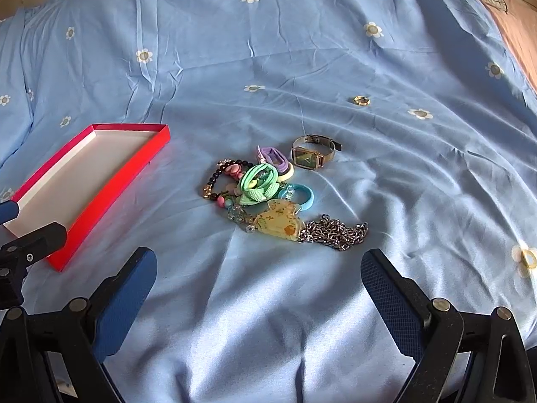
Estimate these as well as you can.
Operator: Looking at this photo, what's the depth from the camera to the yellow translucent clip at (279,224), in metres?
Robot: 0.215 m
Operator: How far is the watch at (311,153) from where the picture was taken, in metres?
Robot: 0.299 m
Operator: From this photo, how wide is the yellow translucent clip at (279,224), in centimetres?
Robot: 3.9 cm
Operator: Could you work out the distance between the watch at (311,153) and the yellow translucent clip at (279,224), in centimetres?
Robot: 11.7 cm
